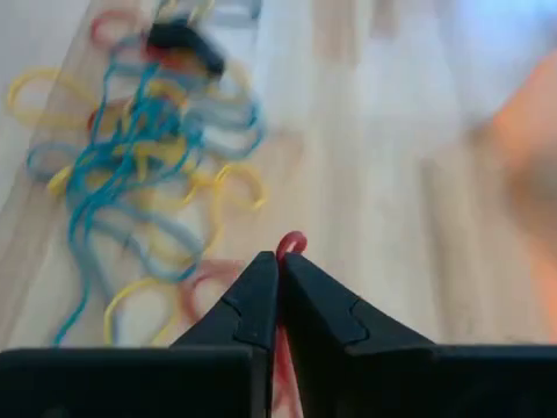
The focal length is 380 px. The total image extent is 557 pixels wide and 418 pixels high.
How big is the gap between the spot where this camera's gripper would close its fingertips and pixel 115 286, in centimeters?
11.0

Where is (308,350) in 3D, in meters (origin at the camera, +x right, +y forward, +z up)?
(0.006, 0.080, -0.030)

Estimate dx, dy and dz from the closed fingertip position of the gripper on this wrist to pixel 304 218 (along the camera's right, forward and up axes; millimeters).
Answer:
(13, 123, 12)

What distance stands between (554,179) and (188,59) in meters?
0.26

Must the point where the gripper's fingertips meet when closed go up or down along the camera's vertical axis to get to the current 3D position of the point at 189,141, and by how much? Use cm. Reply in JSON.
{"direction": "up", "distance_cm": 5.9}

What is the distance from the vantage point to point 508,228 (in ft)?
0.94

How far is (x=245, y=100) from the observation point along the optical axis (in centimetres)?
26.0

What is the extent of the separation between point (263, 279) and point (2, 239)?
156mm

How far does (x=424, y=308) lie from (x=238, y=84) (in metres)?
0.19

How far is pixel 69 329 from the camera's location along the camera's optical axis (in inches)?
6.52

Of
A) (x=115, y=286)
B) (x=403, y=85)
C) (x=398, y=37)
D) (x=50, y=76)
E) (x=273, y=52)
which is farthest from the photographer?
(x=398, y=37)

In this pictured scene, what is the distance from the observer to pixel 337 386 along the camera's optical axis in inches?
2.59

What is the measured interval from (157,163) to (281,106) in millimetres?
104

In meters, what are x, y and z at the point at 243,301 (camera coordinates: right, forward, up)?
(-0.007, 0.074, -0.018)

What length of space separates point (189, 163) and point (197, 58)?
77 mm

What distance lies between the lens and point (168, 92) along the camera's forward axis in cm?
22.8

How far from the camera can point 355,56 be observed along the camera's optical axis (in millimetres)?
320

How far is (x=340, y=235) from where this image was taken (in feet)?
0.78

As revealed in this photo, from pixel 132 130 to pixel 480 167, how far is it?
10.18 inches

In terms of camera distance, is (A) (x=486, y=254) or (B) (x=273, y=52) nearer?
(A) (x=486, y=254)

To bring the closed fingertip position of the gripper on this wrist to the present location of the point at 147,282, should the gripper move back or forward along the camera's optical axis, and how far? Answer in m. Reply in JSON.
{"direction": "forward", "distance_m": 0.076}

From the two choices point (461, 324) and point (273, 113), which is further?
point (273, 113)

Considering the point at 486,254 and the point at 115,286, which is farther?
the point at 486,254

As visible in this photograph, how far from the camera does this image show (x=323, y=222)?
0.24 m

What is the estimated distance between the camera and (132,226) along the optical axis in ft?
0.64

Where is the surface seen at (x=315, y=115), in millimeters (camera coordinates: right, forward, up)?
(26, 275, 67)

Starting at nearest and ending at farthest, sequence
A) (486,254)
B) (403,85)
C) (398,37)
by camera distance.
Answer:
1. (486,254)
2. (403,85)
3. (398,37)
